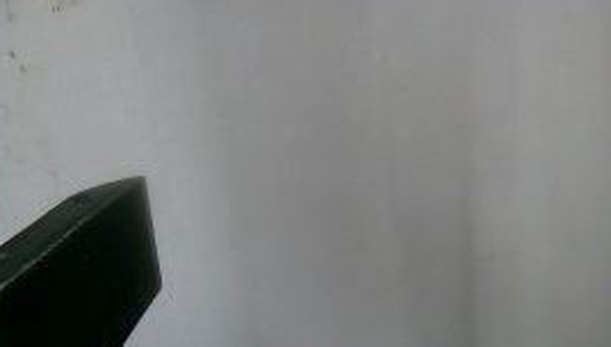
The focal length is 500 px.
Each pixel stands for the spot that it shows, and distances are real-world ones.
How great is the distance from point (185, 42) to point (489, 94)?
5.13 inches

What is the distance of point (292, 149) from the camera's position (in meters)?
0.22

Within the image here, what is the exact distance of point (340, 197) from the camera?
8.61 inches

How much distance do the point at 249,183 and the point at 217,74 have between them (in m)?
0.05

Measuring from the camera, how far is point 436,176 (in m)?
0.21

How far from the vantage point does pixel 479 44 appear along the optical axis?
0.19 metres

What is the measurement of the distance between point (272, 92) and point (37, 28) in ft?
0.37

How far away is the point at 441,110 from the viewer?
200 mm

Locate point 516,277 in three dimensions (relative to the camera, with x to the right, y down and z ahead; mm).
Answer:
(92, 45, 208)

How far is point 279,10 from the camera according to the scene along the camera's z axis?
0.21 metres

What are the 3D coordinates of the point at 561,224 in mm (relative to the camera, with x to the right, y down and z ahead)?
(107, 22, 198)

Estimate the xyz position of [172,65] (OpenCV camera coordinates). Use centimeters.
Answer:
(-5.8, -4.8, 22.4)

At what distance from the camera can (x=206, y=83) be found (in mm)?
222

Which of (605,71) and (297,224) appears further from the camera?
(297,224)

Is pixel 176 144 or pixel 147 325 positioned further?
pixel 147 325

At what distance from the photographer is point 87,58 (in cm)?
23.3

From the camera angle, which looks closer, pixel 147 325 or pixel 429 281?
pixel 429 281

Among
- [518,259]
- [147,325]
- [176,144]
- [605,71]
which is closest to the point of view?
[605,71]

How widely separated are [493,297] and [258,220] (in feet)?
0.36

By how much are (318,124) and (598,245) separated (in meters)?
0.13

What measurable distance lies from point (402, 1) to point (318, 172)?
0.08 metres

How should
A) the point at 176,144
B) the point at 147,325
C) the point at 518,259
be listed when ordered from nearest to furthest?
the point at 518,259 < the point at 176,144 < the point at 147,325

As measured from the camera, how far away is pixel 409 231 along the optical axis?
0.21 metres
